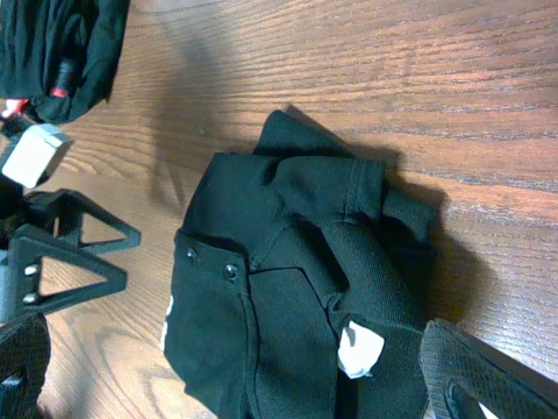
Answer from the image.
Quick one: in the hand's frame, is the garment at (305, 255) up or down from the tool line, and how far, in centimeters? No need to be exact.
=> Move the gripper 6 cm down.
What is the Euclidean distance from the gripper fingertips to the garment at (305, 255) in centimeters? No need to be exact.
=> I estimate 16 cm.
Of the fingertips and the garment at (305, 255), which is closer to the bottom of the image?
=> The fingertips are nearer the bottom of the image than the garment at (305, 255).
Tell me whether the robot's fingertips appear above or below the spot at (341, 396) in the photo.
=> The robot's fingertips appear above the spot at (341, 396) in the photo.
